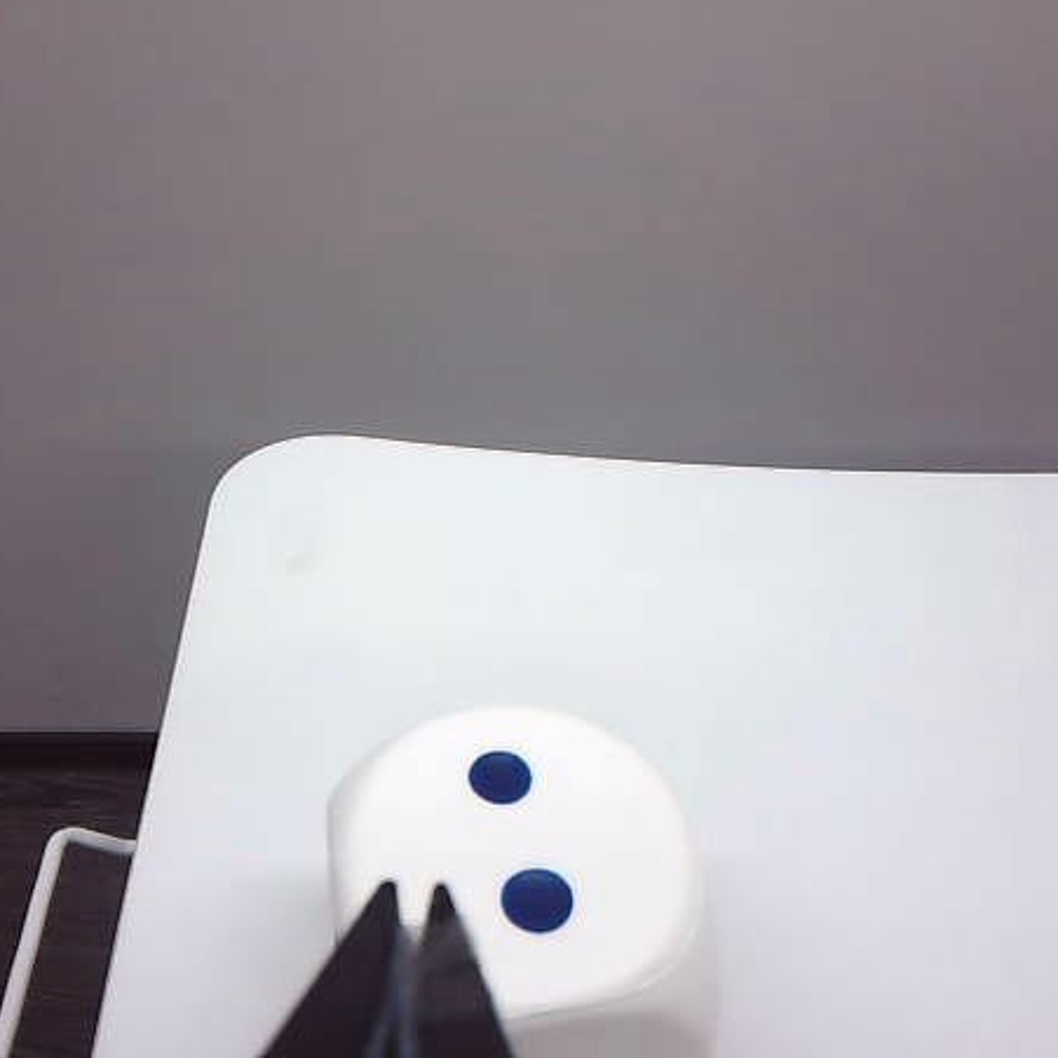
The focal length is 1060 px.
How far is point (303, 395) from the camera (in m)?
0.864
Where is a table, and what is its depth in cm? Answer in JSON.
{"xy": [869, 683], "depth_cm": 38.8}
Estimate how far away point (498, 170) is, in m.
0.753
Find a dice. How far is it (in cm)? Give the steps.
Position in the image: (599, 833)
Edge pixels: (331, 882), (702, 882)
Size in pixels = 702 - 331 = 371 px
Actual size ≈ 7.9 cm
Depth = focal length × actual size / size in pixels = 1060 × 7.9 / 371 = 22.6 cm
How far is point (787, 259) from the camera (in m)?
0.805
